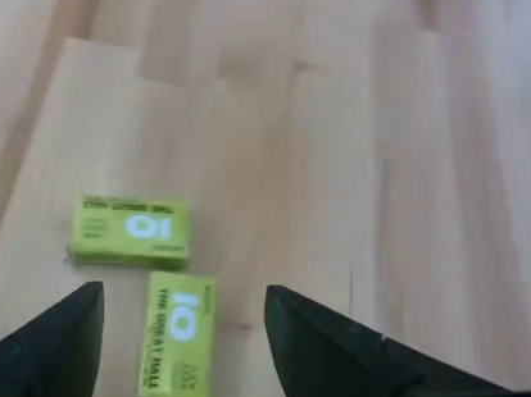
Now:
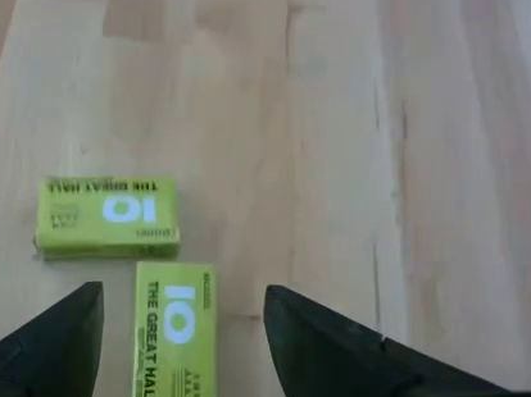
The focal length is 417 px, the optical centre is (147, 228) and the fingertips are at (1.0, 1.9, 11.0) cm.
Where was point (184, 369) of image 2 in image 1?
[183, 362]
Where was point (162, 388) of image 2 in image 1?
[164, 376]
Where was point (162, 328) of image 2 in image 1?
[168, 327]
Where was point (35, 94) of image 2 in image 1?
[76, 122]
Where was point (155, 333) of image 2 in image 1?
[162, 330]
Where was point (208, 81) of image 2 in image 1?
[222, 123]
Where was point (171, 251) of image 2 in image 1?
[180, 265]
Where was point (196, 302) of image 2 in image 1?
[198, 309]
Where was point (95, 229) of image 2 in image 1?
[119, 242]
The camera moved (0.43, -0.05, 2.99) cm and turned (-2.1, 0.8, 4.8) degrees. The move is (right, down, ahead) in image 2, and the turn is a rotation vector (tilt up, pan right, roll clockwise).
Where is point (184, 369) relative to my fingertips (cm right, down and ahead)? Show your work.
Match in image 1: (183, 362)
Lens distortion: small
Without the rotation = (183, 362) rotated by (2.1, -0.8, -4.8) degrees = (187, 342)
Disparity in y = 342 - 369 = -27 px
Pixels from centre = 342 - 228 = 114 px
Depth = (focal length * move down - pixels from centre * move ahead) / disparity = (417 * (-0.05) - 114 * 2.99) / (-27) = (-20.85 - 340.86) / (-27) = -361.71 / (-27) = 13.4 cm
Right of the camera = (x - centre x) * depth / focal length = (184 - 147) * 13.4 / 417 = 1.2 cm
Down from the camera = (y - centre y) * depth / focal length = (369 - 228) * 13.4 / 417 = 4.5 cm
From the fingertips = (right, down, depth) - fingertips = (1.2, 4.5, 13.4) - (1.0, 1.9, 11.0) = (0.2, 2.6, 2.4) cm
If I closed now, would that point be between the fingertips? no
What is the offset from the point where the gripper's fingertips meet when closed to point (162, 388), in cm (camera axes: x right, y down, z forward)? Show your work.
Match in image 1: (164, 376)
Lens distortion: small
Without the rotation = (164, 376) rotated by (2.1, -0.8, -4.8) degrees = (170, 357)
Disparity in y = 357 - 388 = -31 px
Pixels from centre = 357 - 228 = 129 px
Depth = (focal length * move down - pixels from centre * move ahead) / disparity = (417 * (-0.05) - 129 * 2.99) / (-31) = (-20.85 - 385.71) / (-31) = -406.56 / (-31) = 13.1 cm
Right of the camera = (x - centre x) * depth / focal length = (162 - 147) * 13.1 / 417 = 0.5 cm
Down from the camera = (y - centre y) * depth / focal length = (388 - 228) * 13.1 / 417 = 5.0 cm
From the fingertips = (right, down, depth) - fingertips = (0.5, 5.0, 13.1) - (1.0, 1.9, 11.0) = (-0.5, 3.1, 2.1) cm
If I closed now, would that point be between the fingertips? no
